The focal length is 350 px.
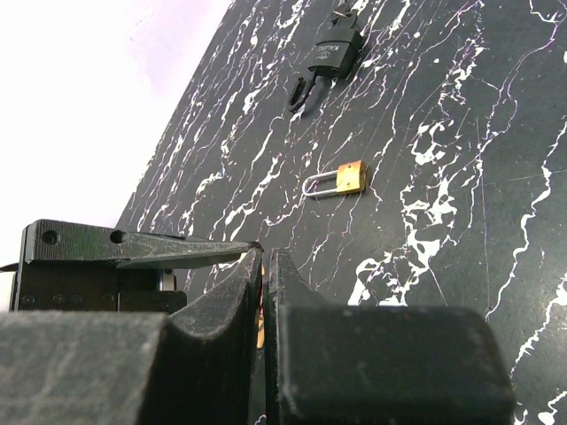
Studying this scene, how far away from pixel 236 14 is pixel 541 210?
26.13 inches

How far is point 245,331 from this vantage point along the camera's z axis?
90 mm

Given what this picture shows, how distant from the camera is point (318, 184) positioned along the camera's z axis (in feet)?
1.225

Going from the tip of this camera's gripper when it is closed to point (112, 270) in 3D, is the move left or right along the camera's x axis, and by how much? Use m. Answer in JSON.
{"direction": "left", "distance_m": 0.097}

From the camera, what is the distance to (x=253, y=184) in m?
0.450

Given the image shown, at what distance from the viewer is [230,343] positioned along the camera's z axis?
0.061 metres

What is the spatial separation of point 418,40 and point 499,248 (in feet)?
0.760

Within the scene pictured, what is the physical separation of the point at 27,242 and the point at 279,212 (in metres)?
0.254

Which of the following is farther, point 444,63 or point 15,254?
point 15,254

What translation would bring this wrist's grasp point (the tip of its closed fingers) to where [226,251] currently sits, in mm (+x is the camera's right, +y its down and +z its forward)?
(-25, 4, 49)

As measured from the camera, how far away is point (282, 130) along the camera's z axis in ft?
1.478

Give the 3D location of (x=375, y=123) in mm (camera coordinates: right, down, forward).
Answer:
(92, -93, 352)

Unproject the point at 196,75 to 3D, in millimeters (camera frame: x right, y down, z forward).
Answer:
(-181, -288, 714)

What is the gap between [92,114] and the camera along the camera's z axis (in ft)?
2.152

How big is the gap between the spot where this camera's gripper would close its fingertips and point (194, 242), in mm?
68

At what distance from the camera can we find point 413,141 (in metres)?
0.315

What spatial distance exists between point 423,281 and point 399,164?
0.109 meters

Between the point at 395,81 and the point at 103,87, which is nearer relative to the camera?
the point at 395,81

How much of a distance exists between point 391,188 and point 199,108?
0.451m

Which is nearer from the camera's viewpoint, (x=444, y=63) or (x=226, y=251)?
(x=226, y=251)

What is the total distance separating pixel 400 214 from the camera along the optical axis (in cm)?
29.7

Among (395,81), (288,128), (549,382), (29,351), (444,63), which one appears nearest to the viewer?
(29,351)

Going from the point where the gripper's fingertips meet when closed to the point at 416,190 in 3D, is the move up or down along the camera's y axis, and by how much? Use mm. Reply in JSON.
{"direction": "up", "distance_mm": 38}

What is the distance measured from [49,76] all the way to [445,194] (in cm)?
66.7

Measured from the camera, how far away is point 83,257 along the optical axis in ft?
0.611

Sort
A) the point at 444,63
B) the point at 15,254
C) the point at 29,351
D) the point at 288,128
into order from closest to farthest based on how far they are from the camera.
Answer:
the point at 29,351
the point at 444,63
the point at 288,128
the point at 15,254

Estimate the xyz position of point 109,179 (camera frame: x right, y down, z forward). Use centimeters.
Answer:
(-35.7, -7.5, 70.7)
